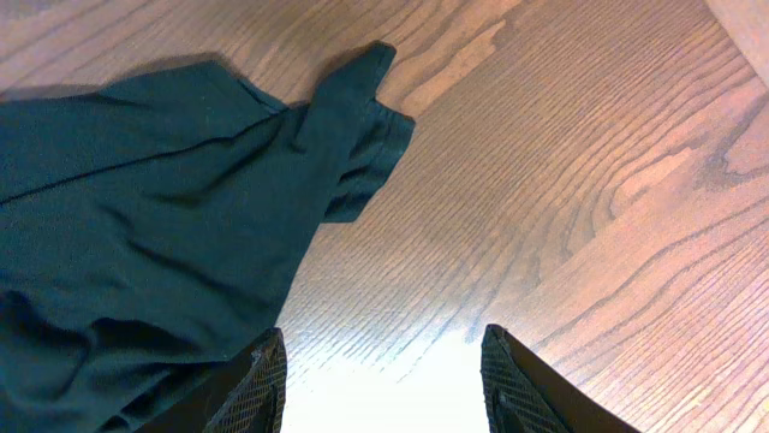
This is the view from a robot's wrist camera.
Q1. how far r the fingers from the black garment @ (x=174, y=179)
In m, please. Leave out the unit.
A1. 0.281

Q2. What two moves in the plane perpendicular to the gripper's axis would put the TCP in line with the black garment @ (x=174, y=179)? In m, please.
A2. 0.168 to the left and 0.033 down

